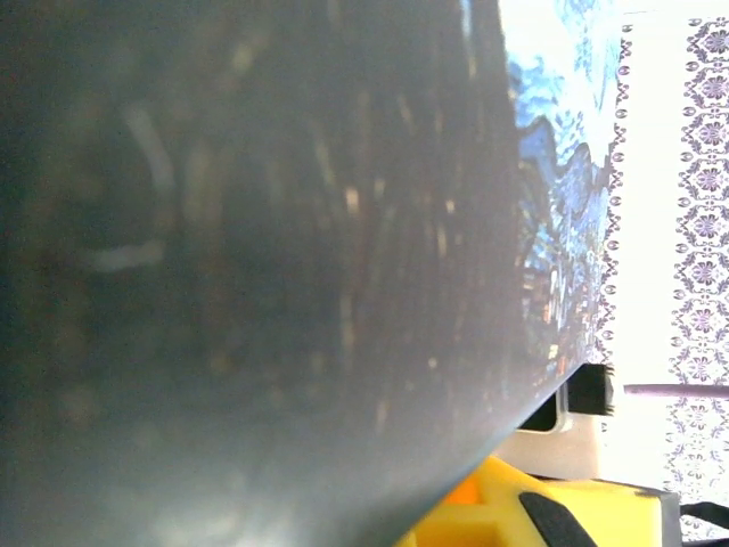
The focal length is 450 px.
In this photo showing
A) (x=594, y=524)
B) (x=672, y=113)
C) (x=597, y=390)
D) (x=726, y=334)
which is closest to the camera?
(x=594, y=524)

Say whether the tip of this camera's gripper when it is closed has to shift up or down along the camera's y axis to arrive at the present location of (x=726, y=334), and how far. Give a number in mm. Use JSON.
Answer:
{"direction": "down", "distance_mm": 36}

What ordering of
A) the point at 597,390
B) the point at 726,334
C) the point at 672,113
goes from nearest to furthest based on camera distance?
the point at 597,390, the point at 726,334, the point at 672,113

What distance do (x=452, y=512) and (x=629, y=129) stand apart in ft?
2.244

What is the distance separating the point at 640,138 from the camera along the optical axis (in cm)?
59.2

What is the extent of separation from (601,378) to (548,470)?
0.047 metres

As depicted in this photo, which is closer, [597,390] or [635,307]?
[597,390]

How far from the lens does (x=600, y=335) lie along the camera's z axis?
58.6 centimetres

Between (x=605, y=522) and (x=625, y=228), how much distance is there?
0.576 meters

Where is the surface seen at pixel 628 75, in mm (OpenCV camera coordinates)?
(369, -274, 603)

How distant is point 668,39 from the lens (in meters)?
0.591

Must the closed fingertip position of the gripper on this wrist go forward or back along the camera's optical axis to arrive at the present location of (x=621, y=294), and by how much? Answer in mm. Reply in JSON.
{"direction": "forward", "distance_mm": 490}

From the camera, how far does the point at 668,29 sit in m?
0.592

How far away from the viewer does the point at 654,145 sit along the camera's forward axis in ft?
1.924

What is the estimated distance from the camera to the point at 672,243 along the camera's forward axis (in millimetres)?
571

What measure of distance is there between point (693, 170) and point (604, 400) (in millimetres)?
529

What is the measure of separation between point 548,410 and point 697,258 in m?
0.505

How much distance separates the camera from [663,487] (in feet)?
1.801

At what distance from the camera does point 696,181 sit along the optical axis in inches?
22.37

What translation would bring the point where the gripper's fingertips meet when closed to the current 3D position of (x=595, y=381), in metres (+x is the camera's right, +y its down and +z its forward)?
(0.106, 0.012, 0.106)

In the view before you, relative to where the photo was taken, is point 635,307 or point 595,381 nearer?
point 595,381

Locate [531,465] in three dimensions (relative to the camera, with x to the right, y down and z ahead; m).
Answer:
(0.078, 0.084, 0.198)

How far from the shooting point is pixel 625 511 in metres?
0.112

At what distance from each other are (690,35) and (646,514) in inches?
27.75

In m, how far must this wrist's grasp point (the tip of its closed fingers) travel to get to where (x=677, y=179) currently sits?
0.656

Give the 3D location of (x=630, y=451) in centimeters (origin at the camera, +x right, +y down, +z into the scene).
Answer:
(34.8, 22.2, 56.3)
